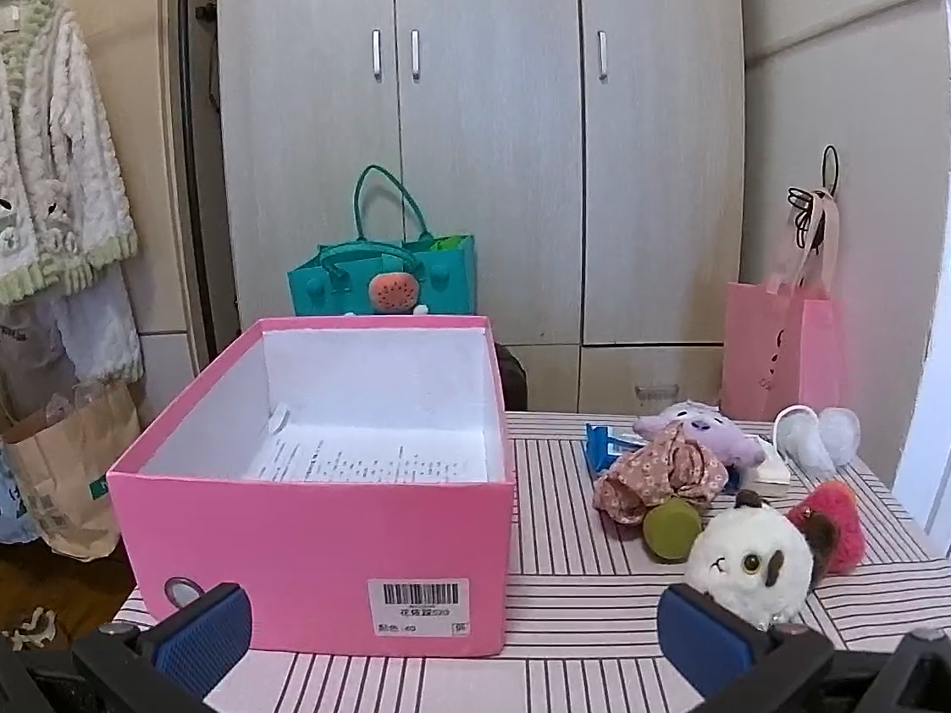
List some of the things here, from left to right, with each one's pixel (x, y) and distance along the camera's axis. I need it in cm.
1. brown paper bag: [59, 469], 112.1 cm
2. teal tote bag: [337, 280], 101.9 cm
3. pink cardboard box: [354, 476], 50.3 cm
4. red plush toy: [389, 292], 100.4 cm
5. green round plush: [671, 529], 39.0 cm
6. purple plush toy: [704, 424], 47.5 cm
7. white panda plush toy: [749, 558], 30.9 cm
8. pink tote bag: [756, 316], 98.7 cm
9. pink tote bag: [810, 369], 81.6 cm
10. white fluffy earmuffs: [824, 443], 48.9 cm
11. red plush toy: [828, 517], 35.9 cm

